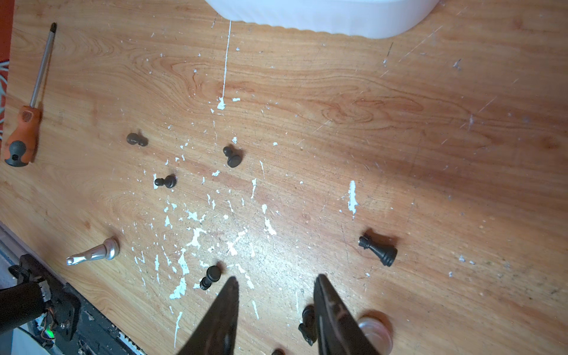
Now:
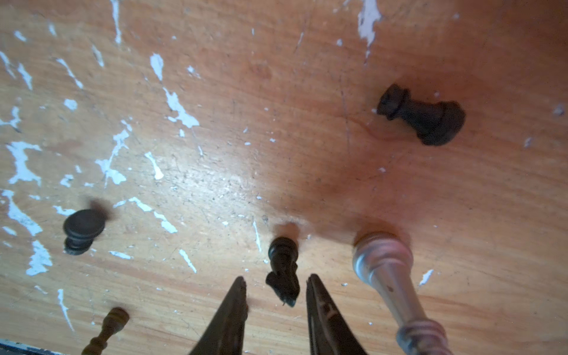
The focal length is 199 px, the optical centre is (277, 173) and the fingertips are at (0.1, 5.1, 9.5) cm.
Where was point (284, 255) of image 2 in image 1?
[311, 316]
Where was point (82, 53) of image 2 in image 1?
[237, 199]
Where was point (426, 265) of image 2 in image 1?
[408, 352]
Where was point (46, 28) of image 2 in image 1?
[228, 190]
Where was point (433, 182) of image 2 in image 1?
[399, 288]
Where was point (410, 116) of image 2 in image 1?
[372, 249]
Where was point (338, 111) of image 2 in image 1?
[341, 239]
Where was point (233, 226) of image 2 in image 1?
[284, 292]
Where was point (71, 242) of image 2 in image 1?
[204, 281]
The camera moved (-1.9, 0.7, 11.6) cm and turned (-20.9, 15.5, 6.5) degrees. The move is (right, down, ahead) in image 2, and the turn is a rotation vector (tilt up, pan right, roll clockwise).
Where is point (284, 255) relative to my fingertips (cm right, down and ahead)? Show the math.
In image 1: (311, 316)
Lens distortion: small, but non-square pixels can throw off triangulation
Estimated depth ≈ 11.0 cm
Right of the camera ≈ 0.4 cm
Down from the camera ≈ 4.3 cm
Offset = (right, down, depth) - fingertips = (0.4, 4.3, 11.0) - (0.1, 5.1, 9.5) = (0.3, -0.8, 1.5) cm
Between the fingers? no
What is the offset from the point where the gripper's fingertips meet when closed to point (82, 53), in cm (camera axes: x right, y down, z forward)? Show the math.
In image 1: (237, 199)
Lens distortion: small
With the camera's turn undone = (237, 199) rotated by (20.9, -15.5, -6.5) degrees = (174, 132)
Shift in x = 174 - 82 = 92 px
Pixels from centre = 174 - 277 = -103 px
Depth = (focal length * move right - pixels from centre * move ahead) / shift = (199 * (-1.9) - (-103) * 11.6) / 92 = (-378.1 - (-1194.8)) / 92 = 816.7 / 92 = 8.9 cm
Right of the camera ≈ -8.8 cm
Down from the camera ≈ -5.0 cm
Offset = (right, down, depth) - fingertips = (-8.8, -5.0, 8.9) - (0.1, 5.1, 9.5) = (-8.9, -10.1, -0.6) cm
Between the fingers? no
